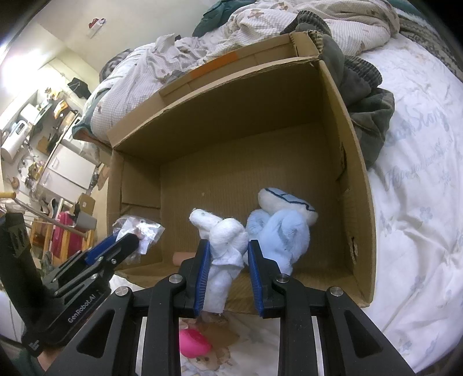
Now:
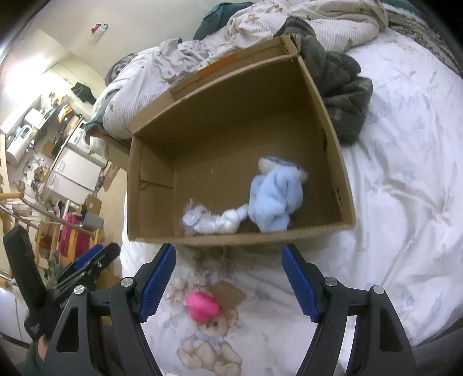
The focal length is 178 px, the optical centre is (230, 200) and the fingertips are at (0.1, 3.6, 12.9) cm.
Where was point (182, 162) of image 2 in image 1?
[170, 179]
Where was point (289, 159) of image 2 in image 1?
[297, 191]
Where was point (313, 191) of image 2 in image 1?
[320, 228]
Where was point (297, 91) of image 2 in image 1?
[312, 101]
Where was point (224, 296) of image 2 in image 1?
[215, 336]
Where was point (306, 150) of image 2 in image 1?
[316, 178]
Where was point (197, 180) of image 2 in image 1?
[186, 203]
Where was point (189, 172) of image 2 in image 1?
[178, 192]
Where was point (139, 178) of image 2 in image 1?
[120, 200]
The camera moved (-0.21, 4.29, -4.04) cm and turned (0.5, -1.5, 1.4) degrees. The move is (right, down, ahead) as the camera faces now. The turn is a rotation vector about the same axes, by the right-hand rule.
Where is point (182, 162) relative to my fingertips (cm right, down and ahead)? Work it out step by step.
In image 1: (170, 179)
Lens distortion: small
Without the rotation = (170, 179) rotated by (-0.5, 1.5, -1.4) degrees = (175, 182)
Shift in y = 182 - 162 = 20 px
Pixels from centre = 182 - 200 = -18 px
Depth = (focal length * move down - pixels from centre * move ahead) / shift = (178 * 4.29 - (-18) * (-4.04)) / 20 = (763.62 - 72.72) / 20 = 690.9 / 20 = 34.5 cm
Right of the camera: about -9.7 cm
Down from the camera: about -7.7 cm
From the fingertips = (right, down, depth) - fingertips = (-9.7, -7.7, 34.5) - (0.1, 3.6, 12.9) = (-9.8, -11.3, 21.6) cm
Between the fingers? no
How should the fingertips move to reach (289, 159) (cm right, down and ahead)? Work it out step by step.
In image 1: (297, 191)
Lens distortion: small
Without the rotation = (297, 191) rotated by (-0.5, 1.5, -1.4) degrees = (302, 191)
Shift in y = 191 - 159 = 32 px
Pixels from centre = 191 - 200 = -9 px
Depth = (focal length * move down - pixels from centre * move ahead) / shift = (178 * 4.29 - (-9) * (-4.04)) / 32 = (763.62 - 36.36) / 32 = 727.26 / 32 = 22.7 cm
Right of the camera: about 8.1 cm
Down from the camera: about -5.6 cm
From the fingertips = (right, down, depth) - fingertips = (8.1, -5.6, 22.7) - (0.1, 3.6, 12.9) = (8.0, -9.2, 9.8) cm
Between the fingers? no
